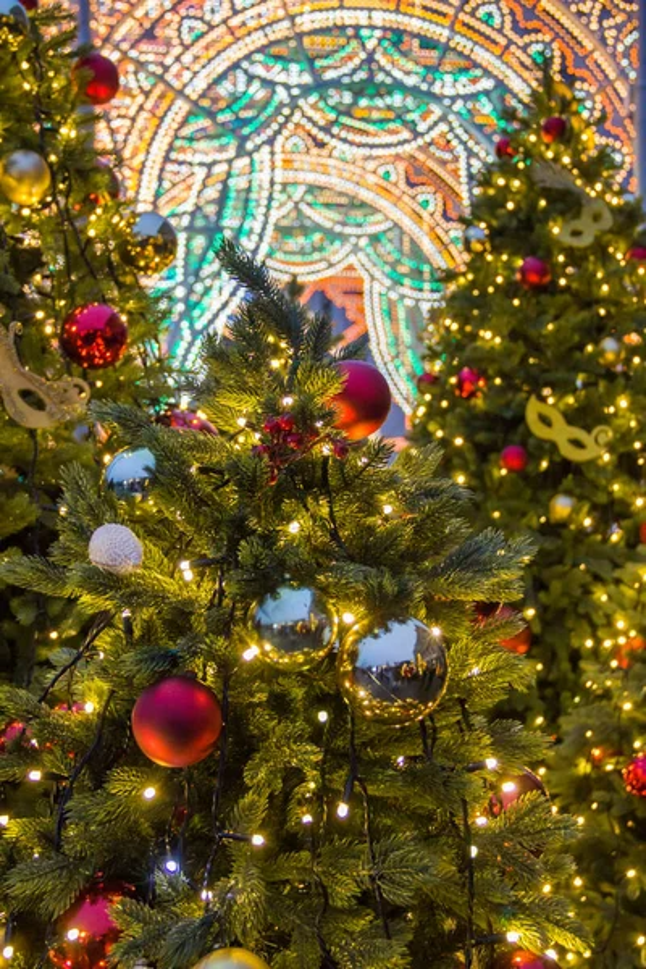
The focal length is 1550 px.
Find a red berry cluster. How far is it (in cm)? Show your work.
Location: (291, 443)
Endpoints: (255, 444), (346, 441)
Apparent size = sqrt((346 - 255)^2 + (444 - 441)^2) = 91 px
Real size ≈ 8.6 cm
Depth = focal length * real size / apparent size = 1550 * 8.6 / 91 = 146.5 cm
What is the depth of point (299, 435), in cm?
146.0
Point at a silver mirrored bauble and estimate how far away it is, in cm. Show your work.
Location: (394, 671)
Endpoints: (341, 683), (446, 659)
Apparent size = sqrt((446 - 341)^2 + (683 - 659)^2) = 108 px
Real size ≈ 9.9 cm
Depth = focal length * real size / apparent size = 1550 * 9.9 / 108 = 142.1 cm
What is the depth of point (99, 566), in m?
1.451
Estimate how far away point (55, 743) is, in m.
1.546
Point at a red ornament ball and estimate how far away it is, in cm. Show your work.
Location: (176, 722)
Endpoints: (151, 759), (204, 685)
Apparent size = sqrt((204 - 151)^2 + (759 - 685)^2) = 91 px
Real size ≈ 8.2 cm
Depth = focal length * real size / apparent size = 1550 * 8.2 / 91 = 139.7 cm
